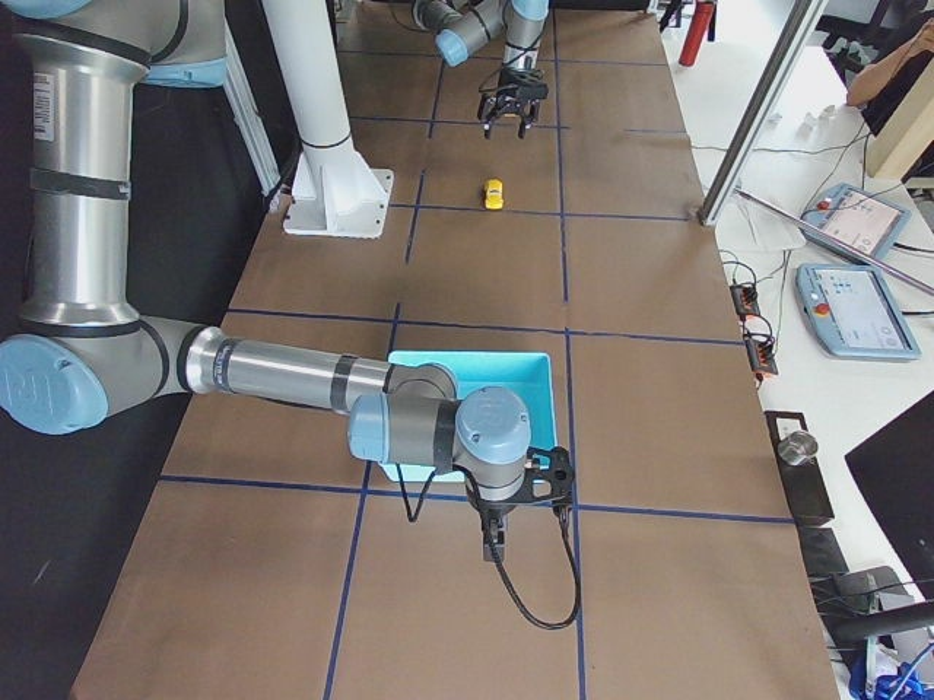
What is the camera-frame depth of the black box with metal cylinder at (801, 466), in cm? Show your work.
Edge pixels: (787, 412), (815, 521)
Actual span ≈ 22.7 cm
Apparent span = √((815 - 787)² + (521 - 412)²) = 113 px
Focal length ≈ 540 px
Distance = focal length · actual span / apparent span = 540 · 22.7 / 113 = 108.5 cm
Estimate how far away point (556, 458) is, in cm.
67.9
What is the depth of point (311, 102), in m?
1.188
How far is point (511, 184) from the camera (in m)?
1.536
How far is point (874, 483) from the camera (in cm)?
94.9
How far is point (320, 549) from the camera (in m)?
0.964
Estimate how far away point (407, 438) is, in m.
0.564
